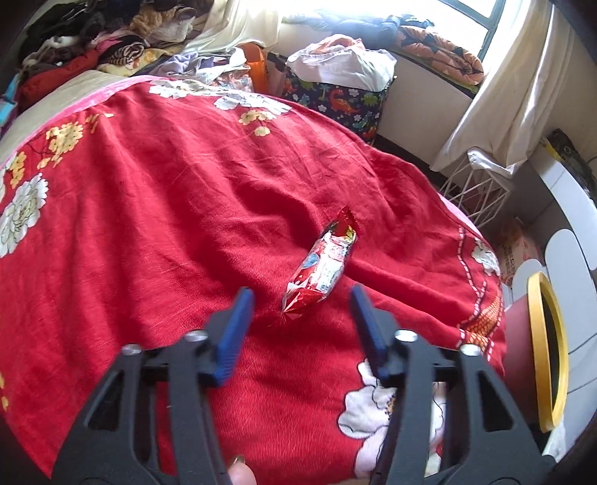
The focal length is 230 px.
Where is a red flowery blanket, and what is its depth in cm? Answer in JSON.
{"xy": [164, 197], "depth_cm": 15.6}
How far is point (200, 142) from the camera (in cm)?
20.3
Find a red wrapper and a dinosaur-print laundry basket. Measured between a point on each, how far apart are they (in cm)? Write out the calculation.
Red wrapper: at (313, 280), depth ≈ 12.3 cm
Dinosaur-print laundry basket: at (355, 108), depth ≈ 86.6 cm
Difference across the image ≈ 63.1 cm
Depth difference = 86.6 − 12.3 = 74.3 cm
Straight-line distance = √(difference across the image² + depth difference²) = √(63.1² + 74.3²) = 97.5 cm
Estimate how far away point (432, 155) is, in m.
1.19
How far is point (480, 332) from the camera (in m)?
0.16
